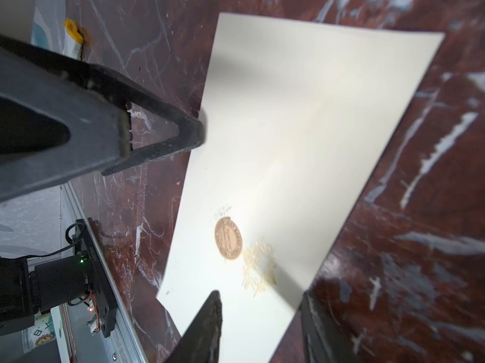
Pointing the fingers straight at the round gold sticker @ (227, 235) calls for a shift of 2.1 cm to the left and 0.3 cm up.
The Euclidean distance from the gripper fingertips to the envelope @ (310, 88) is 9.2 cm.
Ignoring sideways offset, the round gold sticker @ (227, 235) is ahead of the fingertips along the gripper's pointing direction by 3.9 cm.
